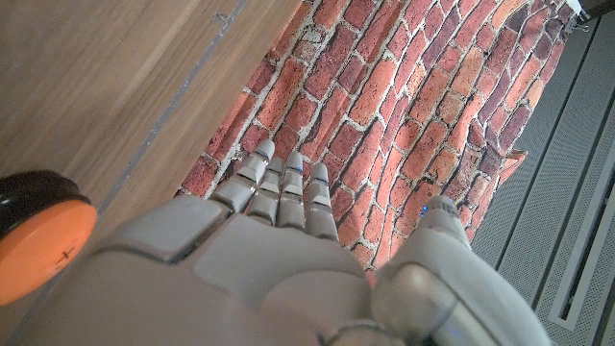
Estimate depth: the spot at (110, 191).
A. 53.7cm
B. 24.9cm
B
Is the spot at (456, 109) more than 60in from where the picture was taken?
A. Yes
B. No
B
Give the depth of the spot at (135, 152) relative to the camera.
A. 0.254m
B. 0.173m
A
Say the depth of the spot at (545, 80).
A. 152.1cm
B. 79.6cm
B
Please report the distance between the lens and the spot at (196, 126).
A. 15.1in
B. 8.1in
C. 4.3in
A
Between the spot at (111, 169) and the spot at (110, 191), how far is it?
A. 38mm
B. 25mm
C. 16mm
A
